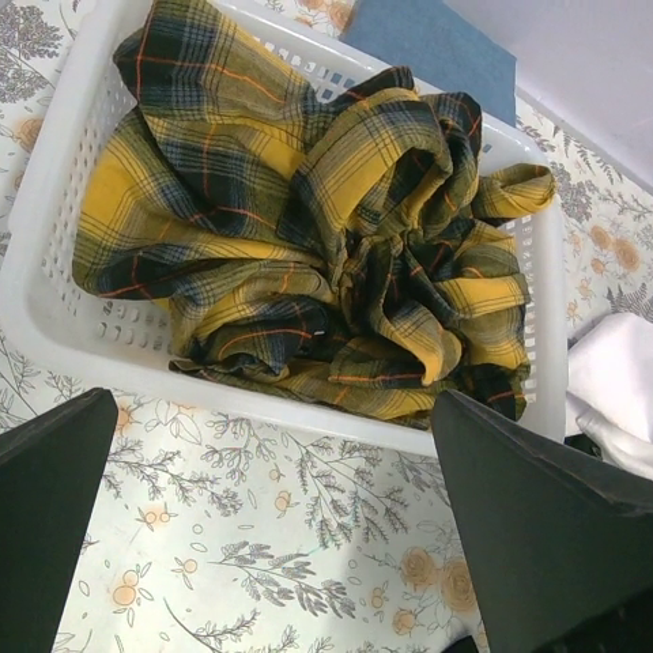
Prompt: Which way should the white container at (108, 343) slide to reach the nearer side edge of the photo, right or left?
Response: left

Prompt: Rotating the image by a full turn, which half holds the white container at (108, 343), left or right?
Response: left

